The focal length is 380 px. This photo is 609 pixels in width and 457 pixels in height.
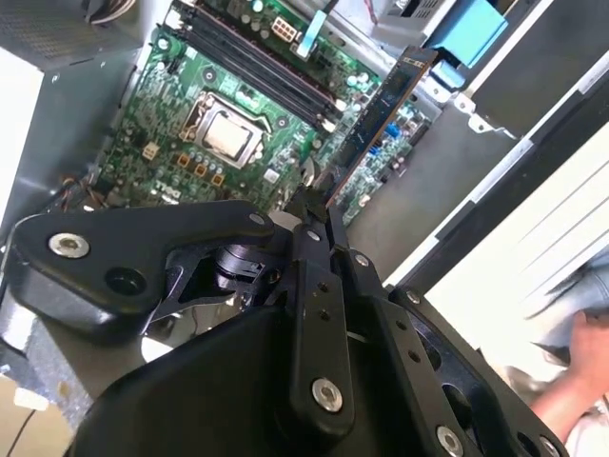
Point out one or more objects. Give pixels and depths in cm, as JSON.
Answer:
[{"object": "ram", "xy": [381, 114], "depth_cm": 14.6}]

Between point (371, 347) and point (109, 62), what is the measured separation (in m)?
0.283

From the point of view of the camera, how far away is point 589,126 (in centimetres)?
20.1

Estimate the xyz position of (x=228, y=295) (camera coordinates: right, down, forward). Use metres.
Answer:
(-0.021, 0.019, 0.105)

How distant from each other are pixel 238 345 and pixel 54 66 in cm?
21.2

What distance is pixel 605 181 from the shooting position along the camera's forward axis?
407mm

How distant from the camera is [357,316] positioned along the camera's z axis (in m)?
0.100

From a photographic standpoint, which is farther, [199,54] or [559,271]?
[559,271]

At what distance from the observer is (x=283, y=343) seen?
77 millimetres

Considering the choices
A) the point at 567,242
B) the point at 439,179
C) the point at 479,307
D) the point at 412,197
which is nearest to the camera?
the point at 439,179

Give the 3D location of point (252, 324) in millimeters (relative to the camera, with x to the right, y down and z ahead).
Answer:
(-11, 21, 80)

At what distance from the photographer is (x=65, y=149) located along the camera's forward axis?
10.83 inches

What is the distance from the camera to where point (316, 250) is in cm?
11.9

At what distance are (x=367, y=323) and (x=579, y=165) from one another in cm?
42.0

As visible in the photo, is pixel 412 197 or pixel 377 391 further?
pixel 412 197

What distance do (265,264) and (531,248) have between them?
0.450m

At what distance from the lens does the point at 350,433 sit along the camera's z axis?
0.064 metres

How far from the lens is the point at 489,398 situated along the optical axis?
8.5 cm
